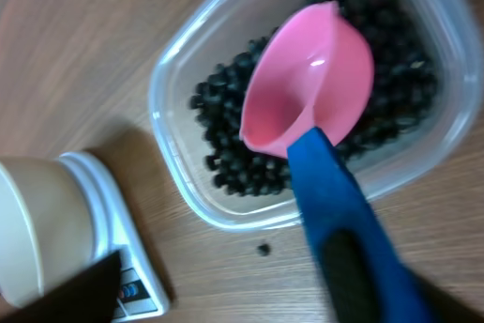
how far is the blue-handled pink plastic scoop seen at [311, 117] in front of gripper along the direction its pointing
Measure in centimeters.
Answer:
Roughly 5.1 centimeters.
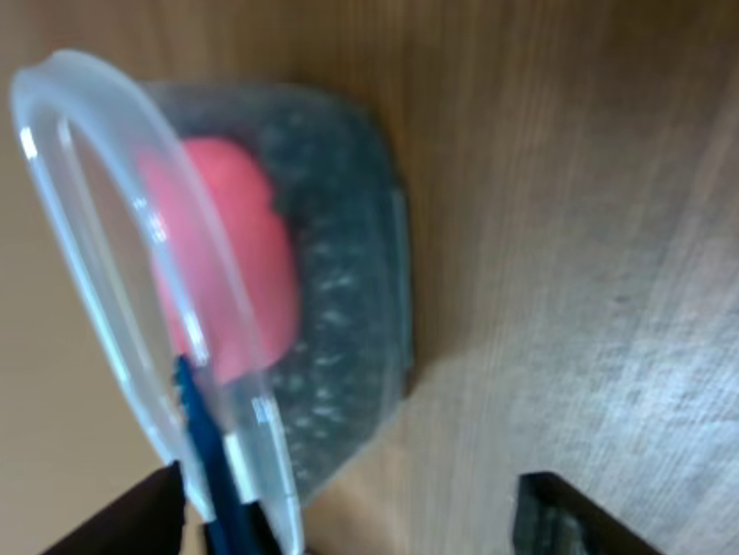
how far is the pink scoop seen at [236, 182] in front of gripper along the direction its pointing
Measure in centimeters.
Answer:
Roughly 5.7 centimeters.
